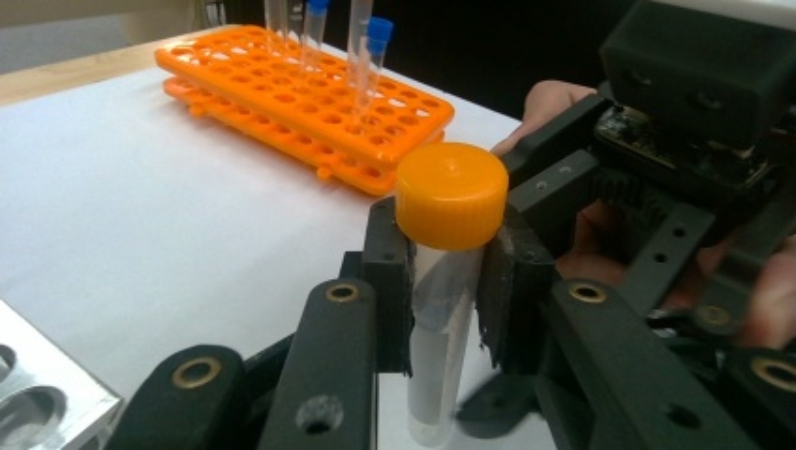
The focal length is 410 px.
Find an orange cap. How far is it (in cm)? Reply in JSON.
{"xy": [451, 194], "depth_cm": 8.2}
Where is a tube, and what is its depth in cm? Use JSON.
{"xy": [442, 310], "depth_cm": 9.4}
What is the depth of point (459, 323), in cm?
9.7
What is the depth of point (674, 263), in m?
0.107
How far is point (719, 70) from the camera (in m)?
0.092
